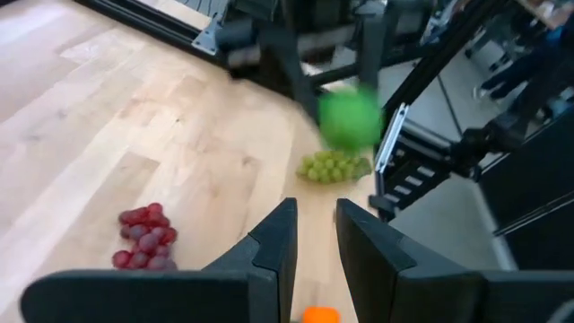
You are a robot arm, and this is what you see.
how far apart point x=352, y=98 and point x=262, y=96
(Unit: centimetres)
43.1 centimeters

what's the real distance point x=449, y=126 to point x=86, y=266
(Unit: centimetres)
326.4 centimeters

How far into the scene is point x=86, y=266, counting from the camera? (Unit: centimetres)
30.5 centimeters

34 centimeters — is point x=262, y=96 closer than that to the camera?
No

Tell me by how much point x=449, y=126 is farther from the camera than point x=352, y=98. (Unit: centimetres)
274.2 centimeters

